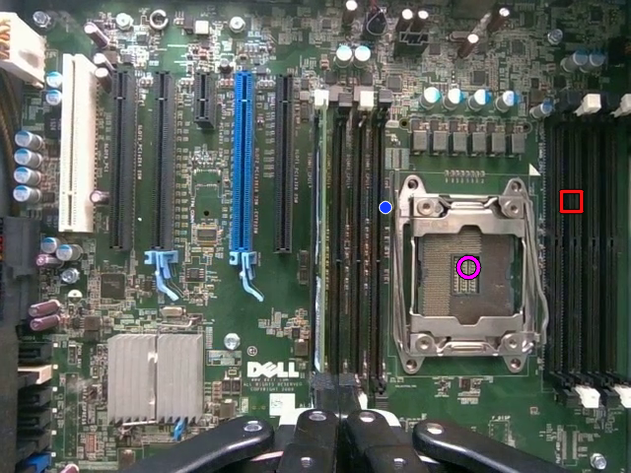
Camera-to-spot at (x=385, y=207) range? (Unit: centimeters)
20.5 centimetres
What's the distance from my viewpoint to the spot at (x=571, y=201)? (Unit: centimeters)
20.6 centimetres
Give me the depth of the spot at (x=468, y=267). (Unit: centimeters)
20.5 centimetres
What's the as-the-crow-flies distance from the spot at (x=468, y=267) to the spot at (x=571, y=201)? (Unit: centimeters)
6.6 centimetres
